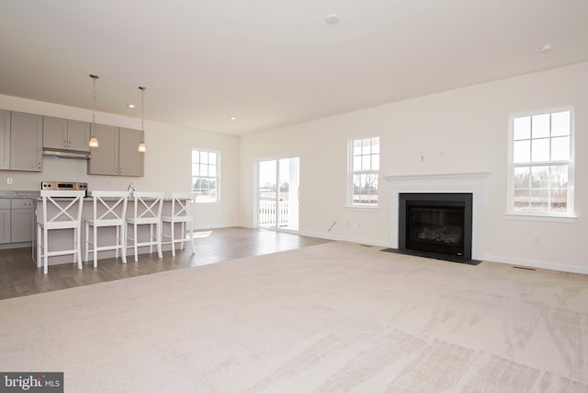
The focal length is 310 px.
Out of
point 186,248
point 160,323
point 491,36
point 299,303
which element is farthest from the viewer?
point 186,248

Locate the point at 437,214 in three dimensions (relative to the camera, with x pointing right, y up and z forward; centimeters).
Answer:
(251, -32, 538)

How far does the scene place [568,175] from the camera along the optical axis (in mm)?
4254

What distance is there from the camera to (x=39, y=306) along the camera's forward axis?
2715 mm

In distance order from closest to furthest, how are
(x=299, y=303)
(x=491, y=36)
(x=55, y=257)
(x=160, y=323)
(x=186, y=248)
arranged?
(x=160, y=323)
(x=299, y=303)
(x=491, y=36)
(x=55, y=257)
(x=186, y=248)

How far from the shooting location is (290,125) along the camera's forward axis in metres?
7.87

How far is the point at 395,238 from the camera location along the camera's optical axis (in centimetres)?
579

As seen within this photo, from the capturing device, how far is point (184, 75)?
460 centimetres

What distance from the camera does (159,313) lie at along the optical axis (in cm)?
262

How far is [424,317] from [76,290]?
11.1 ft

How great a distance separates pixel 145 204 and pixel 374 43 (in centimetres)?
399

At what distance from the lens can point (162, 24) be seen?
10.6 feet

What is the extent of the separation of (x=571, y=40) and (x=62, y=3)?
5.35 metres

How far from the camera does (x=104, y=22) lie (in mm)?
3193

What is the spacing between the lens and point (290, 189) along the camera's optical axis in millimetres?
8195

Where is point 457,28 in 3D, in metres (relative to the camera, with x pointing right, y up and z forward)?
(1.72, 1.78, 3.25)

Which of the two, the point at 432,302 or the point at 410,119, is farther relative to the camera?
the point at 410,119

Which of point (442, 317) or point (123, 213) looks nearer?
point (442, 317)

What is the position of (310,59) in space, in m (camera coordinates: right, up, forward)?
(0.21, 1.79, 4.02)

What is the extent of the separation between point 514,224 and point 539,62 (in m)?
2.25

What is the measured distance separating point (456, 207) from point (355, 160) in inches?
91.1

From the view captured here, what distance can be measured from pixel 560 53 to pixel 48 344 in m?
5.94

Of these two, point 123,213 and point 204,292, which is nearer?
point 204,292
